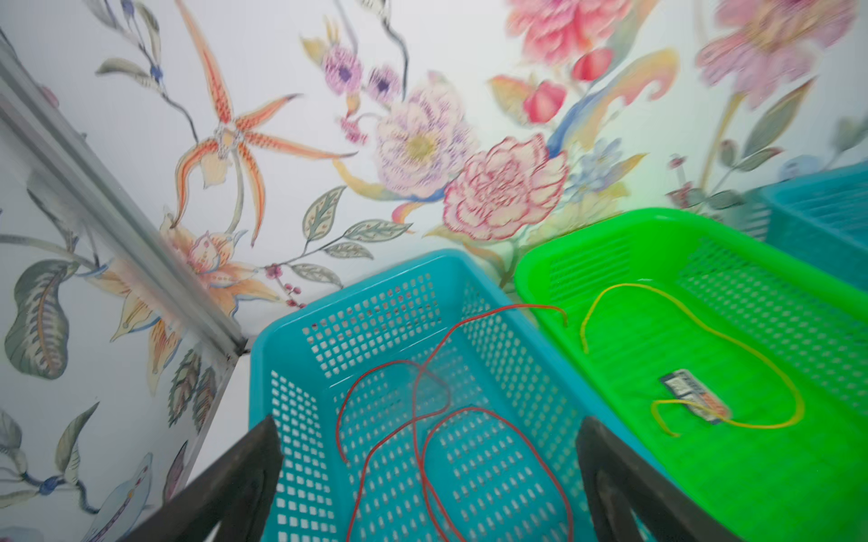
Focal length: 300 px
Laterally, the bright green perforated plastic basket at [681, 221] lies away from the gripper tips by 32cm to the right.
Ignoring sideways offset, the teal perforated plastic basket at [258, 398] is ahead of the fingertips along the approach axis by 13cm.
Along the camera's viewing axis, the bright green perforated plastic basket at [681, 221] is 38cm out.
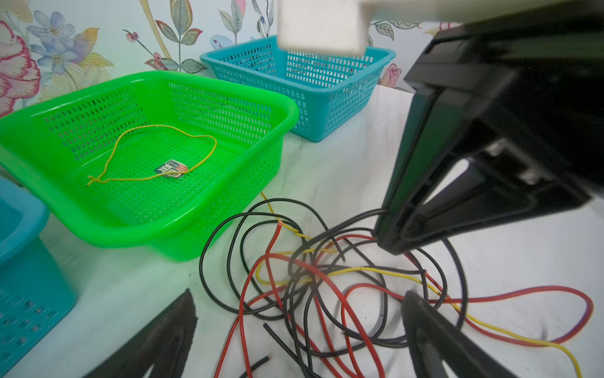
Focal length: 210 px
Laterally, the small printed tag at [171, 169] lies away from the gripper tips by 21cm to the left.
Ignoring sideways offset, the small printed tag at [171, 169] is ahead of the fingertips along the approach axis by 25cm.
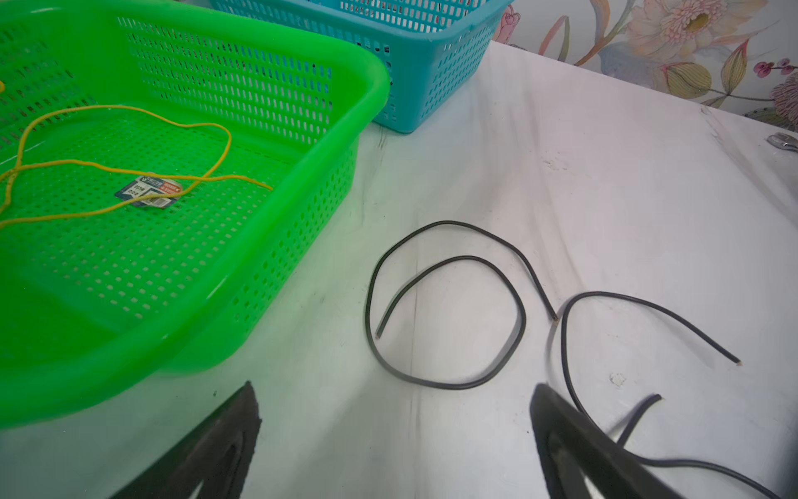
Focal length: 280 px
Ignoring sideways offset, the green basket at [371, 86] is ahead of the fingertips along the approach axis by 15cm.
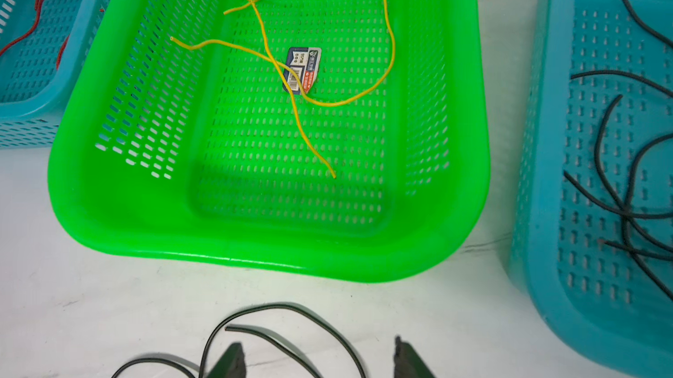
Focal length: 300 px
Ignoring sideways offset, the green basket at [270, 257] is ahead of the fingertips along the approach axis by 6cm.
